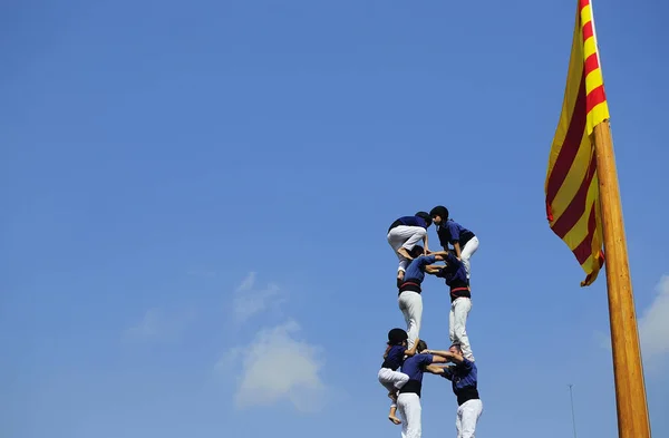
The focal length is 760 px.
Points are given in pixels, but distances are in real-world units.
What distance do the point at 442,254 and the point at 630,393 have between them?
33.5 feet

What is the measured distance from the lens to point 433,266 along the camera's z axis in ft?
61.6

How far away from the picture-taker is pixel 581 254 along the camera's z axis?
495 inches

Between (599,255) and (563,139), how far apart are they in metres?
1.91

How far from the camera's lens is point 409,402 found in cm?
1655

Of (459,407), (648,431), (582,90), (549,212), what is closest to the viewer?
(648,431)

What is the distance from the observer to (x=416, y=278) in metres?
18.7

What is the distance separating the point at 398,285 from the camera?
19.0 m

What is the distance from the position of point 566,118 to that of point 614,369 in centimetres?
458

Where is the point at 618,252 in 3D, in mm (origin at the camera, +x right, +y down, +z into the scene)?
(3386, 399, 9062)

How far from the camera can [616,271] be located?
29.5 feet

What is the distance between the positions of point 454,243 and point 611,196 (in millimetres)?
9543

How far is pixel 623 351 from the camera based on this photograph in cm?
863

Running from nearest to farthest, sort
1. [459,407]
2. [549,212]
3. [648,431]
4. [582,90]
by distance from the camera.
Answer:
[648,431] → [582,90] → [549,212] → [459,407]

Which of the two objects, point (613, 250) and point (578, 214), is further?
point (578, 214)

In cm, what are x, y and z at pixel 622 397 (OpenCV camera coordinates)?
(324, 201, 855)

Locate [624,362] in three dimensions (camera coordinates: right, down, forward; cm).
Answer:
(329, 163, 860)

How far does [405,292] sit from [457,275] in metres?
1.36

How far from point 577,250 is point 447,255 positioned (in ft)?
19.5

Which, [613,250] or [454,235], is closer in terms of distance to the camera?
[613,250]

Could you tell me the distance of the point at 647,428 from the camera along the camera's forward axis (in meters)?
8.41

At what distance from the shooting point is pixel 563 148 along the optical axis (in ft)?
39.5

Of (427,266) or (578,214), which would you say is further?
(427,266)
